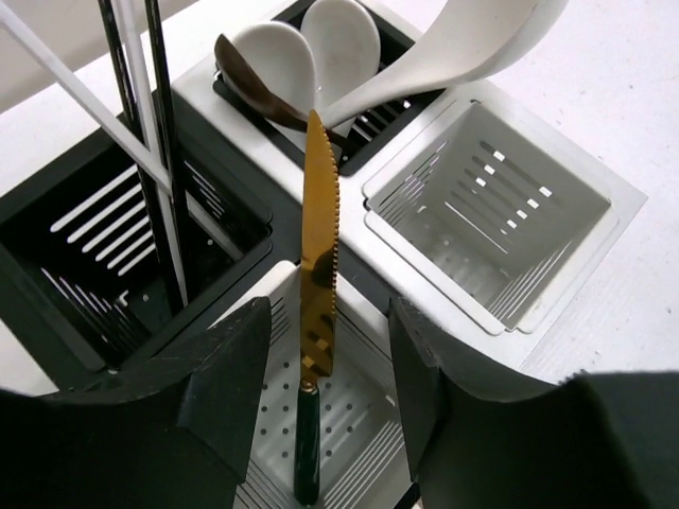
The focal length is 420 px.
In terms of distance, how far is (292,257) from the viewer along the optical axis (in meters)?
0.157

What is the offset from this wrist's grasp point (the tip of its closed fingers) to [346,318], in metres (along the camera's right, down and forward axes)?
(0.007, 0.007, 0.013)

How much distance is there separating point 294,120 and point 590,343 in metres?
0.250

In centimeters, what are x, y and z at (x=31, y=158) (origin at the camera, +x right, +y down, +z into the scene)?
(-23.4, -7.7, 30.9)

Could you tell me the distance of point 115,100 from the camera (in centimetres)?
32.9

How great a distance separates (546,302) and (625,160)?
0.256 metres

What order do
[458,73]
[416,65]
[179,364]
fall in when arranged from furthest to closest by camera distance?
[416,65]
[458,73]
[179,364]

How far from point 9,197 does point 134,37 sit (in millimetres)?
78

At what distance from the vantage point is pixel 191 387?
7.6 cm

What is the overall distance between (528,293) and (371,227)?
7.5 cm

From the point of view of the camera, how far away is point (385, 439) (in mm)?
240

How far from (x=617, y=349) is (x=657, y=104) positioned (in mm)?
227

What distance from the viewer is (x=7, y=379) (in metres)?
0.257

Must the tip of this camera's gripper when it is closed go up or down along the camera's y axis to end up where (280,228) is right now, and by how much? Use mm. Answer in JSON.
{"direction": "up", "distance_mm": 29}

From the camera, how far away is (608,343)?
0.286 m

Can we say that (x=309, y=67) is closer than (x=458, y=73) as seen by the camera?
No

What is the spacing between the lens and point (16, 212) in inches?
6.20

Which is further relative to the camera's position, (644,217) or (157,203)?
(644,217)

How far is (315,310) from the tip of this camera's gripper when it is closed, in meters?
0.012

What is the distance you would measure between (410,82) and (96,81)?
28.5 cm

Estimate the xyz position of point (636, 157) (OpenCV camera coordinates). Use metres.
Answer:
(0.242, -0.085, 0.338)

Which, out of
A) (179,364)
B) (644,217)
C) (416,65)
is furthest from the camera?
(644,217)

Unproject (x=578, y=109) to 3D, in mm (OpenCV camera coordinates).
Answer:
(202, -129, 351)

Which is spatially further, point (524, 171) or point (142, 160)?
point (524, 171)

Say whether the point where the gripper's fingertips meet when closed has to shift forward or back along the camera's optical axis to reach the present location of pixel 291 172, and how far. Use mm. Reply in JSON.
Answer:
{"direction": "forward", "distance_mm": 20}

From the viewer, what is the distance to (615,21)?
38.8 centimetres

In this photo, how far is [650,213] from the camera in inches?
12.66
